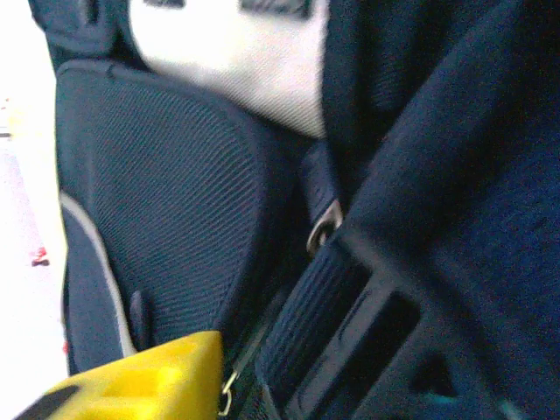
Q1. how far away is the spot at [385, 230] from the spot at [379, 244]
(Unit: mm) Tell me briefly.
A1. approx 4 mm

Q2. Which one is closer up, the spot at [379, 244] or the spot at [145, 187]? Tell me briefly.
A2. The spot at [379, 244] is nearer.

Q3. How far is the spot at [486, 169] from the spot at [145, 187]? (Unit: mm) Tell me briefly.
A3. 132 mm

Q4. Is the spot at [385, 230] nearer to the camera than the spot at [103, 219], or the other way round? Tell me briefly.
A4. The spot at [385, 230], by the look of it.

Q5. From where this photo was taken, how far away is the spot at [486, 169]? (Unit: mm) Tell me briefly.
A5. That's 89 mm.

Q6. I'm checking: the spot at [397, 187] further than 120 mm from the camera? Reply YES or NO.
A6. NO

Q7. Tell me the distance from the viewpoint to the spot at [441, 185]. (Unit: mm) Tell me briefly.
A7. About 87 mm from the camera.

